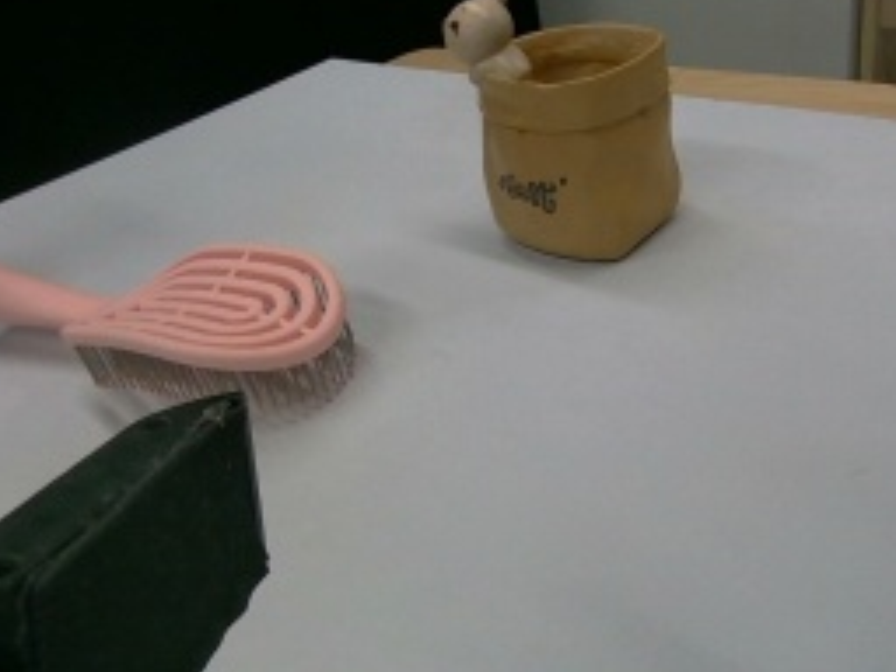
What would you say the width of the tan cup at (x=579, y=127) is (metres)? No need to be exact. 0.08 metres
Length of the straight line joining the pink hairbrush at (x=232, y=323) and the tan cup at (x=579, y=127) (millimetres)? 145 millimetres
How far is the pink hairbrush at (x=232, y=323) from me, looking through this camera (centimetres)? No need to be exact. 27 centimetres
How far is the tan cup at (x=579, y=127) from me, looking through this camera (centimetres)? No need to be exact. 28 centimetres
